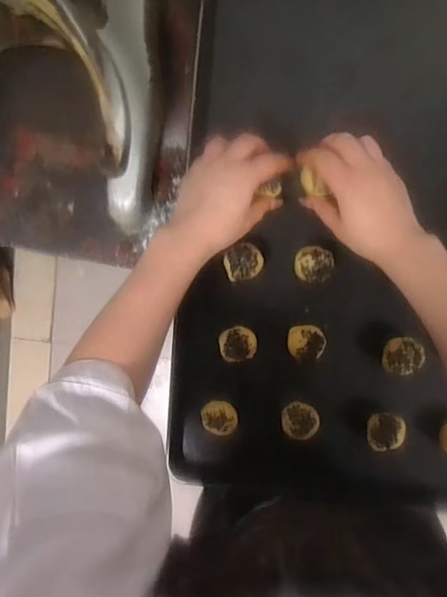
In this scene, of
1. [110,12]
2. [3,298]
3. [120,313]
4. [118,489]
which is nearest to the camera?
[118,489]

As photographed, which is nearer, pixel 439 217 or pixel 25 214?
pixel 439 217

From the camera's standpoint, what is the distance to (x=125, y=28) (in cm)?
76.0

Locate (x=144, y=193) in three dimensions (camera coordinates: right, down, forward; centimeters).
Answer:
(-13.4, -17.5, 81.3)

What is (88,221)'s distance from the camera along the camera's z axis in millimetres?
897

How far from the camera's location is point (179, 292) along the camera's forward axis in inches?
16.20

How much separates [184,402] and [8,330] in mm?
1003

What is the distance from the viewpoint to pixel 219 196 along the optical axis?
1.452 ft

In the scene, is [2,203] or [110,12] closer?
[110,12]

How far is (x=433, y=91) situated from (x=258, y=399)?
410mm

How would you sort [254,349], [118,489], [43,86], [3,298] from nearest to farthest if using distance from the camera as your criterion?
[118,489] → [254,349] → [43,86] → [3,298]

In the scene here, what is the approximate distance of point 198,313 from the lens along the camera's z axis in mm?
595

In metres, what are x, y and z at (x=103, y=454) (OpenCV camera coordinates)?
(-0.085, 0.111, 0.319)

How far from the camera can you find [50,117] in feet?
2.816

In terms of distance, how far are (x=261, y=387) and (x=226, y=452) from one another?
9.6 cm

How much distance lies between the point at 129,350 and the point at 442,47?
442mm

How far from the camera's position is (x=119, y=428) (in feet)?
1.098

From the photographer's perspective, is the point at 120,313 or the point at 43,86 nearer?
the point at 120,313

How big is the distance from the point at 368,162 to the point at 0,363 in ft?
4.181

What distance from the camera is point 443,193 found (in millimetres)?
531

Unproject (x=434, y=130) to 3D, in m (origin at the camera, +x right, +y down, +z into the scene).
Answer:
(0.234, -0.183, 0.524)

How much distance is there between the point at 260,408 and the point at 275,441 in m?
0.047

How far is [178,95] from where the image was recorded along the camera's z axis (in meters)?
0.911
